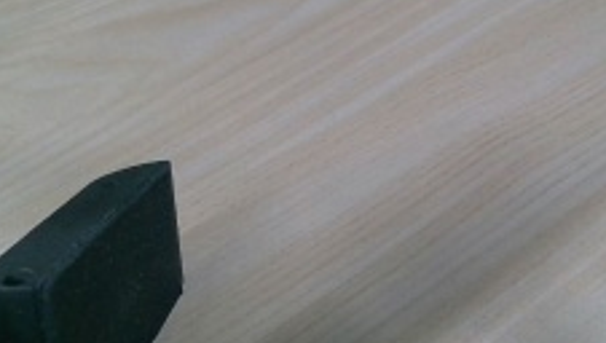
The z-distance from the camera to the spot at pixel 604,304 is 11 cm.
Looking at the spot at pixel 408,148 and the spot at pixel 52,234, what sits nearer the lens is the spot at pixel 52,234.
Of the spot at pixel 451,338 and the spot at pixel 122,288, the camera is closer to the spot at pixel 122,288.
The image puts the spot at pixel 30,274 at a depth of 7 cm.
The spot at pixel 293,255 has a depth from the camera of 12 cm.
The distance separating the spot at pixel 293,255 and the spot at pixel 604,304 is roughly 6 cm.
